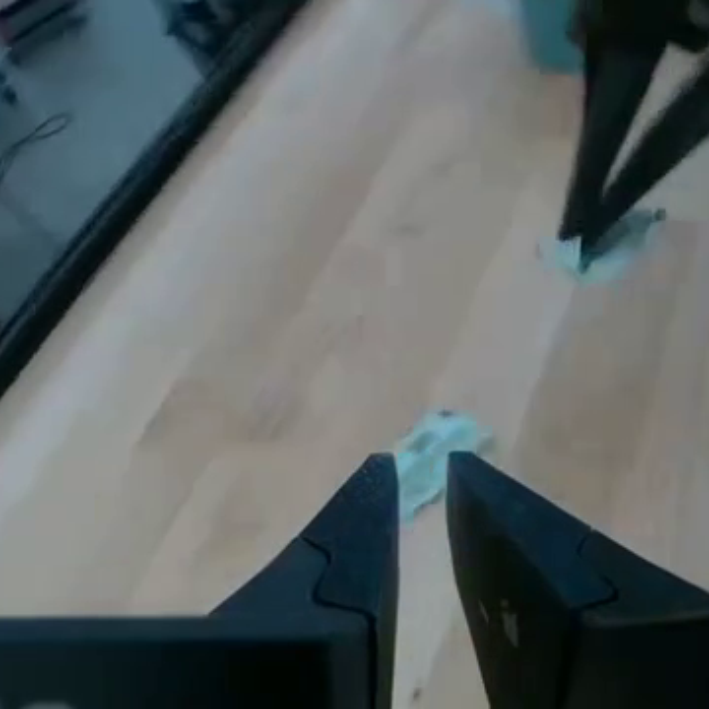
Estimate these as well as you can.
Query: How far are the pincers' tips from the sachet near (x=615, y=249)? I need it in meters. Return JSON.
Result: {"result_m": 0.138}
